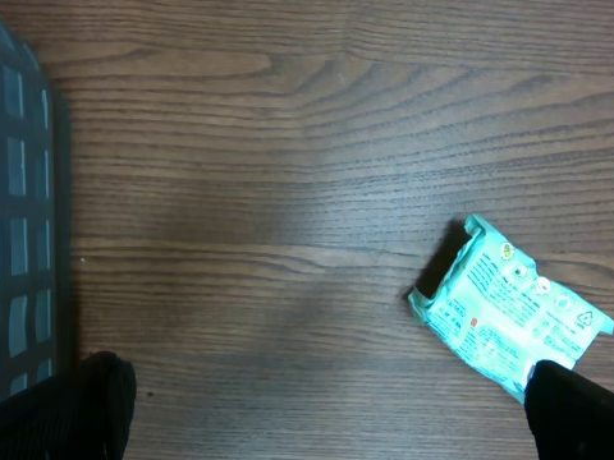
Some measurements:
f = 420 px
Measured from the camera, the point at (417, 330) is 10.5 inches away.
The depth of the point at (239, 115) is 10.5 inches.
The depth of the point at (42, 47) is 10.6 inches.
